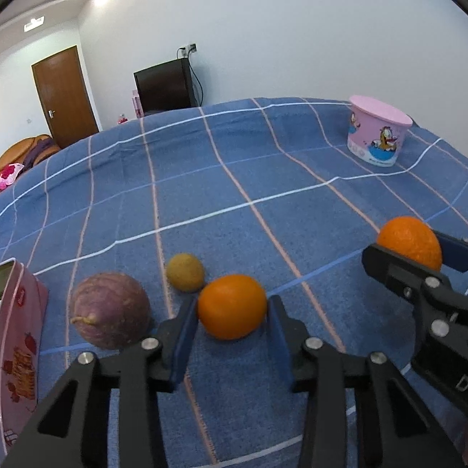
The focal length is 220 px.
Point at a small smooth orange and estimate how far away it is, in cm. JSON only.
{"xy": [231, 302], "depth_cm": 10.5}
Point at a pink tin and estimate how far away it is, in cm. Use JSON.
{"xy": [377, 130], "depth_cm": 21.5}
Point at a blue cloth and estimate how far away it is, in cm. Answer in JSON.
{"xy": [233, 185], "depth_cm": 22.5}
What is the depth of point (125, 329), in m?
0.10
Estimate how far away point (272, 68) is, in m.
0.86
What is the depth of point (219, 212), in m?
0.20
